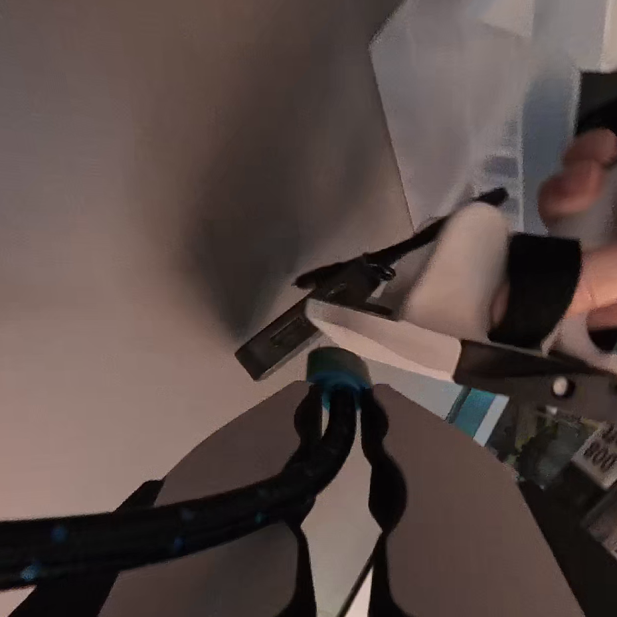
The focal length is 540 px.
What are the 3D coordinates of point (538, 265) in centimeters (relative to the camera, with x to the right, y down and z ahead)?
(7.7, -1.2, 17.8)

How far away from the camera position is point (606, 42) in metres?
0.405

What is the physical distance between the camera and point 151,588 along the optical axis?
0.071 m

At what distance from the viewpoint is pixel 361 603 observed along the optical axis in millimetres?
457

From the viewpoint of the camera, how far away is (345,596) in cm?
43.0

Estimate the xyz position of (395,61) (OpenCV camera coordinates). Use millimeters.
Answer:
(43, -107, 274)

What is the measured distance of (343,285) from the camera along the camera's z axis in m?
0.205

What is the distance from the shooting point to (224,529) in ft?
0.233

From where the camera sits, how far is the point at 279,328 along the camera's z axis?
199 millimetres

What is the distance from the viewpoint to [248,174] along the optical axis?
238mm

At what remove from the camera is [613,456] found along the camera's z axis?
21.6 cm
